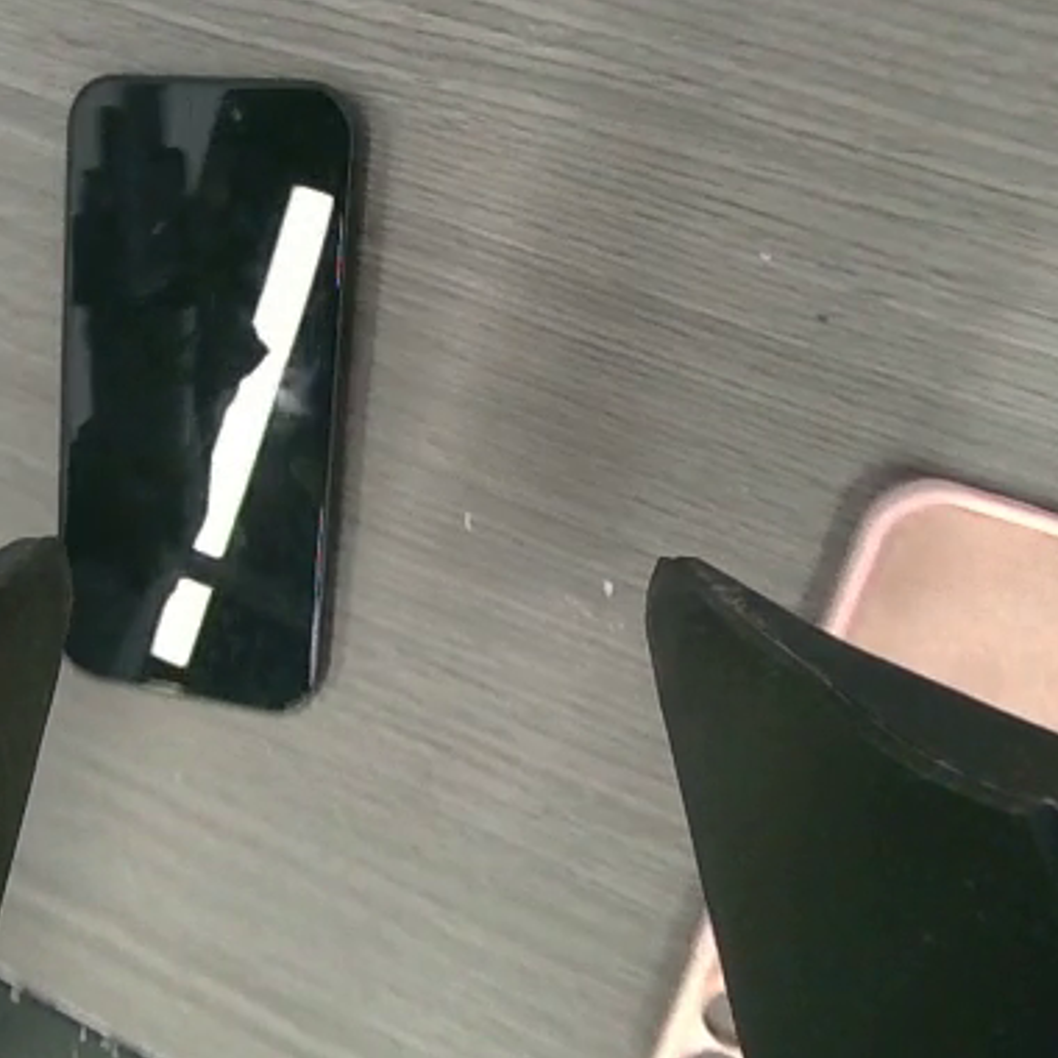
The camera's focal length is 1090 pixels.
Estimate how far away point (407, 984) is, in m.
0.270
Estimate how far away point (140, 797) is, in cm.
28.3
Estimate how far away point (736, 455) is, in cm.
23.1
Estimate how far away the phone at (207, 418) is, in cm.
25.4
